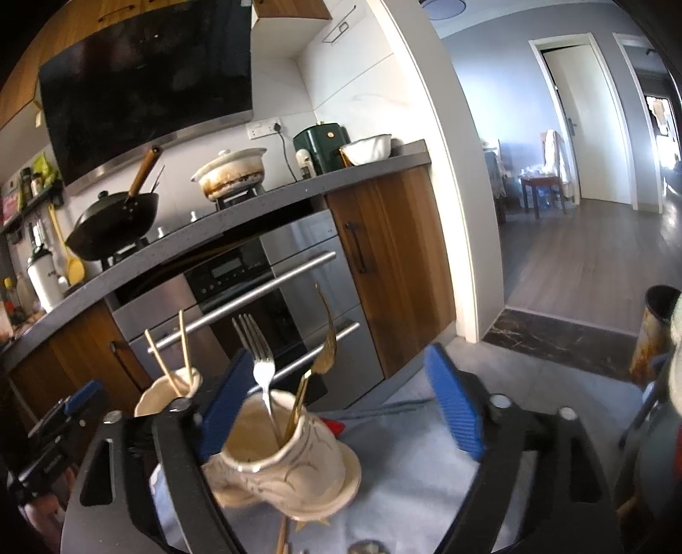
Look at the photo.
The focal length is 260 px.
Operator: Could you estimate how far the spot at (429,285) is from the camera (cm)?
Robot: 92.7 centimetres
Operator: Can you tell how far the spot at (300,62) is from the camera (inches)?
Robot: 39.8 inches
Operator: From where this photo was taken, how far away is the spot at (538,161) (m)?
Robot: 2.194 metres
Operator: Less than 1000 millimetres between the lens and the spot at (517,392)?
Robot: yes
